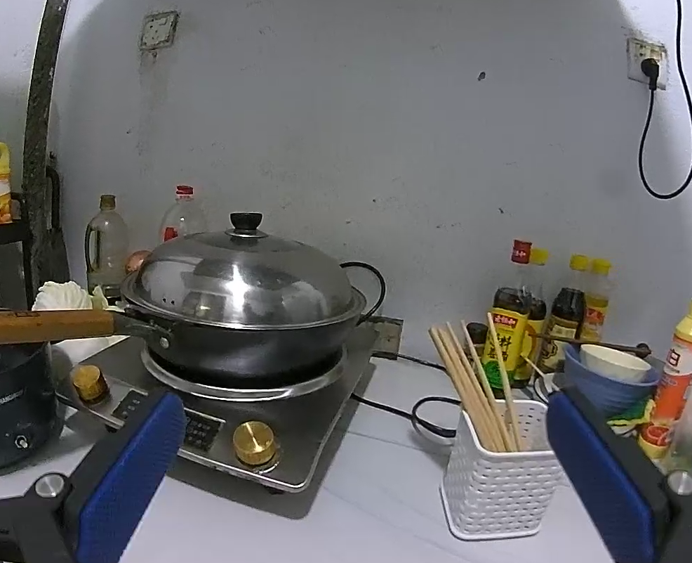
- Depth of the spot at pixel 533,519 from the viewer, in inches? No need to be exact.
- 14 inches.
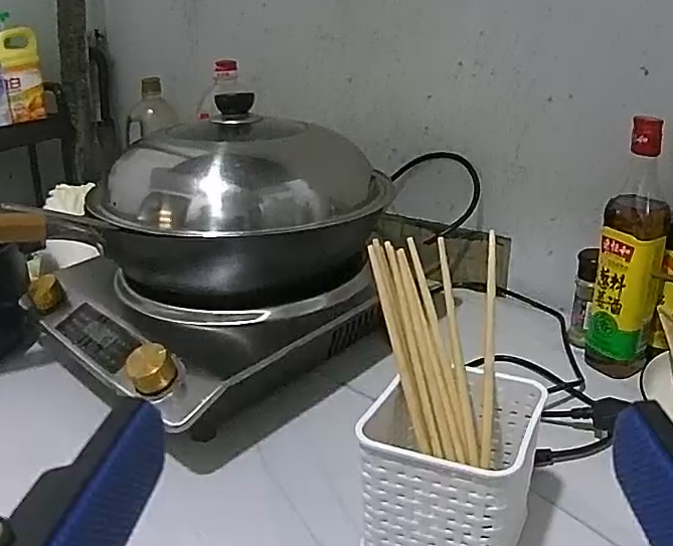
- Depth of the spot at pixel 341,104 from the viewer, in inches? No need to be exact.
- 34 inches.
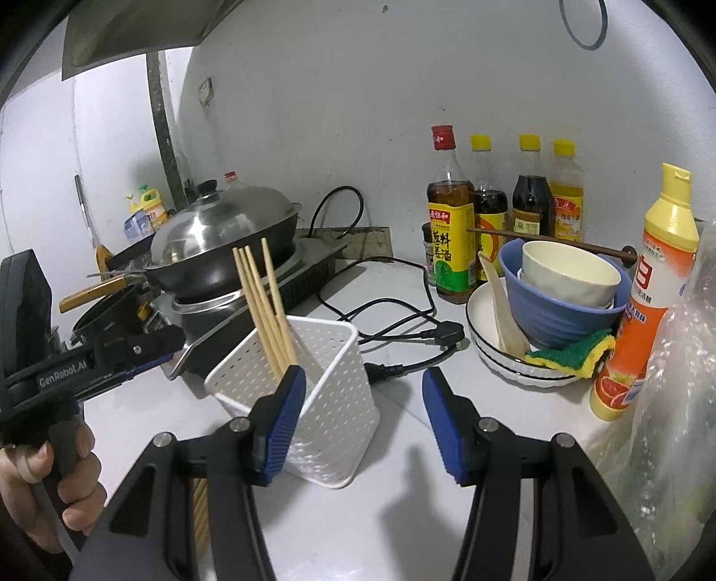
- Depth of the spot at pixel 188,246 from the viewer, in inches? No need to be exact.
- 14 inches.
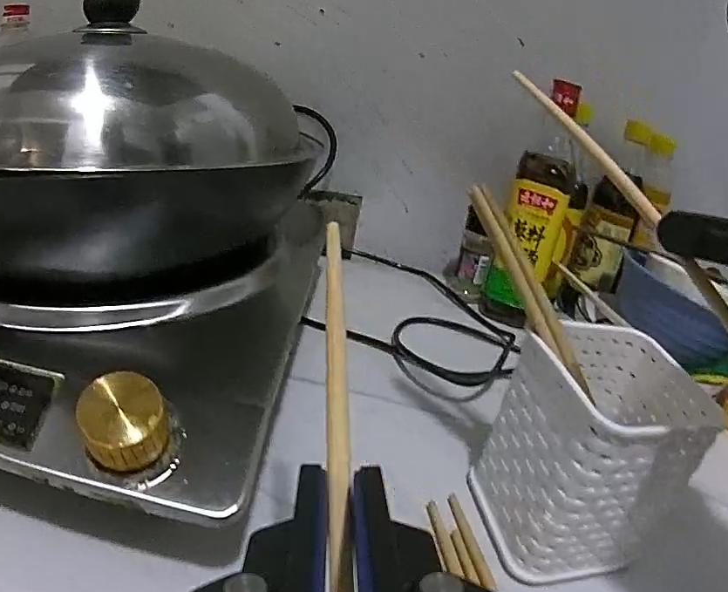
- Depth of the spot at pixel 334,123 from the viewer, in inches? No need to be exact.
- 24 inches.
